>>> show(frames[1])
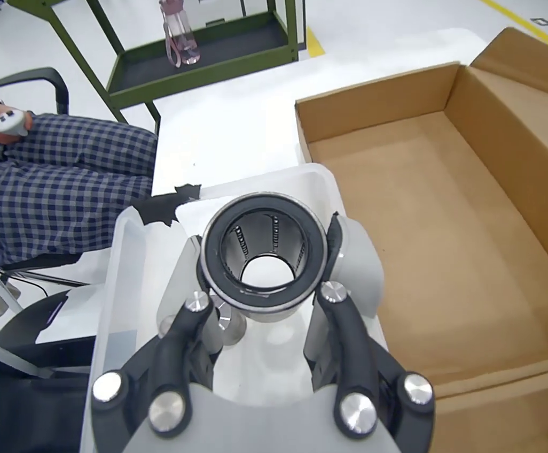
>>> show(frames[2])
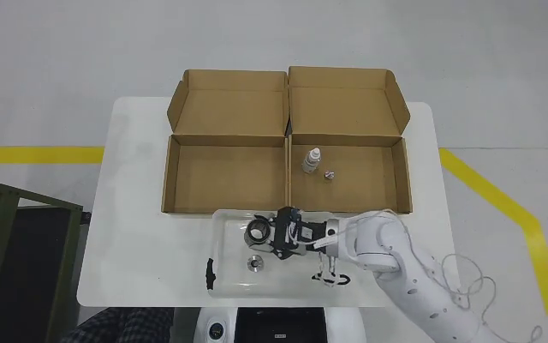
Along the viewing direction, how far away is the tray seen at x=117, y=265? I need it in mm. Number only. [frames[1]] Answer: 210
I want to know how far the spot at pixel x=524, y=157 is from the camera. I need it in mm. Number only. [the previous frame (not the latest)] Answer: 242
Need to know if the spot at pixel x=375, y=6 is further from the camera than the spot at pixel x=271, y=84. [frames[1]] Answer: yes
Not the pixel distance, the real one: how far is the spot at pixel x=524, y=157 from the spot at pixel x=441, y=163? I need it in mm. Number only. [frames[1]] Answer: 82
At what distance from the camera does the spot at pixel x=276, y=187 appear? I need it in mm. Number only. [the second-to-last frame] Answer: 227
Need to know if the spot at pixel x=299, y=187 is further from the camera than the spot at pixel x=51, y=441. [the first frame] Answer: no
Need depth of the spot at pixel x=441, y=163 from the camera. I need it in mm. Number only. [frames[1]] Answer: 307
